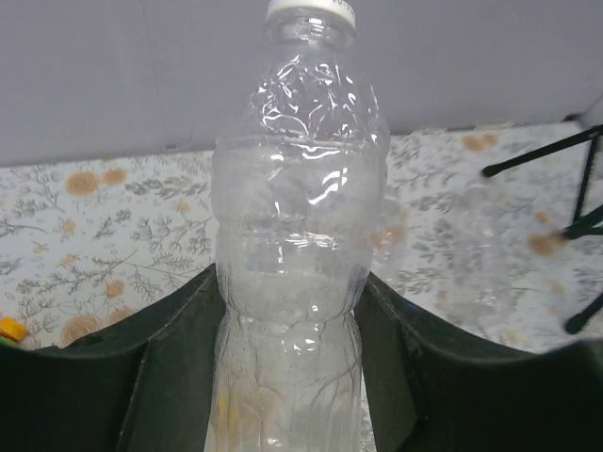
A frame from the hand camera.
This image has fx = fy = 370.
<question>Tell me how far into the scene pixel 113,259 sits, measured from the camera. No need to be exact.</question>
<answer>Around 438 mm</answer>
<question>distance camera pixel 137,273
No need to be exact.</question>
<answer>Around 433 mm</answer>
<question>Give me the direct distance from pixel 137,273 to pixel 241,254. No need to be exact.</question>
<answer>Around 353 mm</answer>
<question>What's the distance to pixel 241,254 from the camera position? No need to be exact.</question>
<answer>Around 125 mm</answer>
